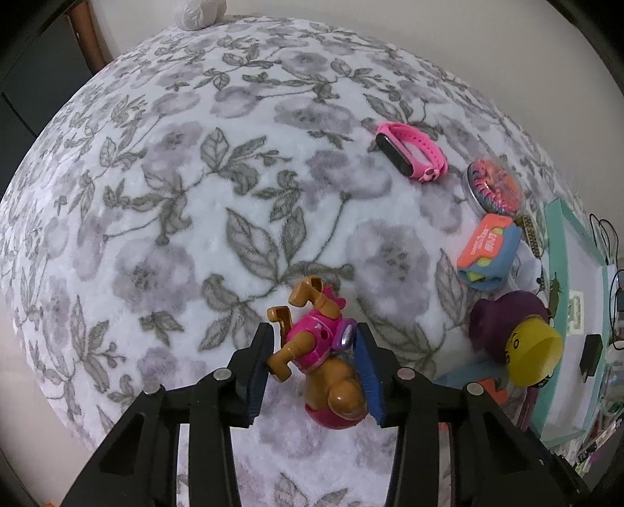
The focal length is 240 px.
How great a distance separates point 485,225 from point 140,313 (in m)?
0.268

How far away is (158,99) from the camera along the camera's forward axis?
0.187 m

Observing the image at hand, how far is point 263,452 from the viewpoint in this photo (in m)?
0.118

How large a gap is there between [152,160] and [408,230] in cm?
22.3

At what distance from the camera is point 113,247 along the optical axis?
14.2cm

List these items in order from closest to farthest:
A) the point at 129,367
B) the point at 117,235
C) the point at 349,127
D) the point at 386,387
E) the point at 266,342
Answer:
the point at 386,387 → the point at 266,342 → the point at 129,367 → the point at 117,235 → the point at 349,127

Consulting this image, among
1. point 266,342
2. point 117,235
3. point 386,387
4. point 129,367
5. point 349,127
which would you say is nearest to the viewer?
point 386,387

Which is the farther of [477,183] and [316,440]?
[477,183]

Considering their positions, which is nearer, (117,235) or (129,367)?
(129,367)

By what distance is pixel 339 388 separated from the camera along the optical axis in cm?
9.0

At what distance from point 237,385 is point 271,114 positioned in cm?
21.2

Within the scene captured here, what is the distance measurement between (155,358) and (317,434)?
117 mm

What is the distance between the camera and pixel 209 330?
13.6 cm

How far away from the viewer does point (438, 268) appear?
0.158 meters

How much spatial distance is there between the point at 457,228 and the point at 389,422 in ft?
0.544

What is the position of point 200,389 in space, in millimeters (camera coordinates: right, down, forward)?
(-36, 39, 65)

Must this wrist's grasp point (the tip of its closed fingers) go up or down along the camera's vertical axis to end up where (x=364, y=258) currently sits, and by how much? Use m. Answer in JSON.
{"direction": "up", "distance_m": 0.041}

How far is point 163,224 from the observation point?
0.150m

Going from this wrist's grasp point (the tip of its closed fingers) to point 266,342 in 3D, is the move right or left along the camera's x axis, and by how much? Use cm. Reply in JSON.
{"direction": "left", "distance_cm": 1.9}

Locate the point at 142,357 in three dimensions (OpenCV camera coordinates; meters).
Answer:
(-0.115, 0.061, 0.126)

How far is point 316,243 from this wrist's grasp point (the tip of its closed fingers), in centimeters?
5.6

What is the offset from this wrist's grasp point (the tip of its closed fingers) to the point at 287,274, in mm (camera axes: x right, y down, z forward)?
(-15, -31, 18)

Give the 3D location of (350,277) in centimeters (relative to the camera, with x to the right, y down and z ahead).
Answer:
(2.5, 0.6, 15.1)

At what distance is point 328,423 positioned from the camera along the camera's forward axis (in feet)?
0.309

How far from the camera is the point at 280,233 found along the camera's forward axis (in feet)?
0.509

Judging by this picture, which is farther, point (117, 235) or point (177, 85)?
point (177, 85)
